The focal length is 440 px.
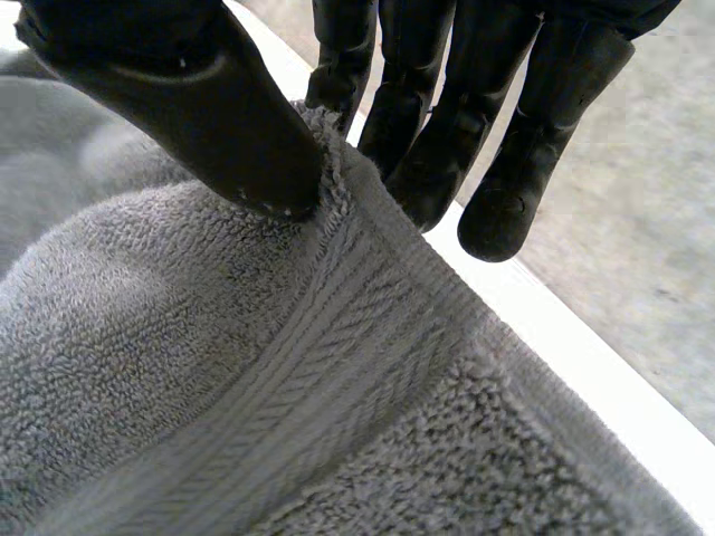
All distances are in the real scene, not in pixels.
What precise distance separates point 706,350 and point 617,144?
30.4cm

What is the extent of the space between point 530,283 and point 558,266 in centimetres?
5.4

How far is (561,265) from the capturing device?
2.212 feet

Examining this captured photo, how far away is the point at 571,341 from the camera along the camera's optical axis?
608mm

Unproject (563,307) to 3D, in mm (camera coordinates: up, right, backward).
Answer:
(-66, 320, -667)

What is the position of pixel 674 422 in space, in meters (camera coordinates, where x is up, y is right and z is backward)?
(-0.217, 0.439, -0.597)

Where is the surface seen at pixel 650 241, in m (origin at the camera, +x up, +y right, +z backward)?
(0.031, 0.410, -0.602)

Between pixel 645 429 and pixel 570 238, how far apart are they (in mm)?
275

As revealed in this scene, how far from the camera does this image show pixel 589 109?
2.008 ft

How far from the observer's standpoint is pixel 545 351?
0.557 metres

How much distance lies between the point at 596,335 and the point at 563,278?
3.79 inches

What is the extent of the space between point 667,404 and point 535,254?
27.8 cm

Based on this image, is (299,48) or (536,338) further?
(299,48)

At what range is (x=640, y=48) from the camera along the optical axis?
56.6 cm

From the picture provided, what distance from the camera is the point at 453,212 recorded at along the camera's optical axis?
0.710 m

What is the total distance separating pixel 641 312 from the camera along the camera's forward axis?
62.5cm

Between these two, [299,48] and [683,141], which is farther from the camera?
[299,48]

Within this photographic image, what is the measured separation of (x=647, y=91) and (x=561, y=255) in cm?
24.5

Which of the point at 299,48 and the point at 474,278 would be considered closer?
the point at 474,278

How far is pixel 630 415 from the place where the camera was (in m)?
0.564

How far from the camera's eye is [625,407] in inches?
22.45
